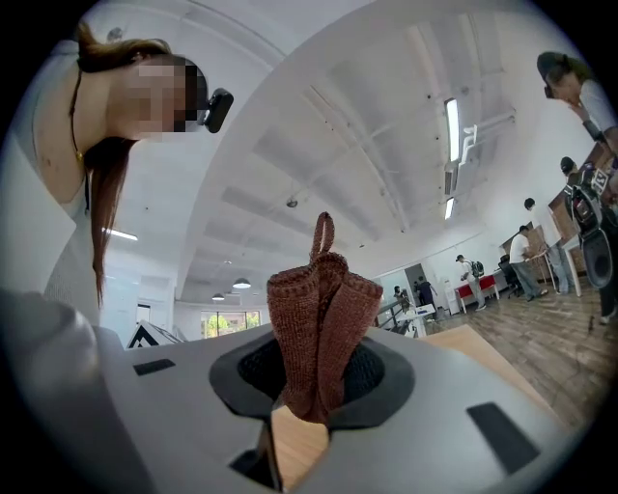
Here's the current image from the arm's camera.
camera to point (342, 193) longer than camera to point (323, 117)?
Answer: yes
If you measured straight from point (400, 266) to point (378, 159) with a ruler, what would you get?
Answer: ~15.5 ft
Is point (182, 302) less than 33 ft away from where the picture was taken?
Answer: yes
